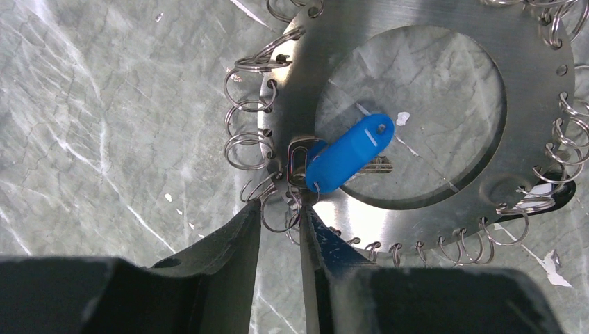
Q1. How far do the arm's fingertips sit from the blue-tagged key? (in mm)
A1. 36

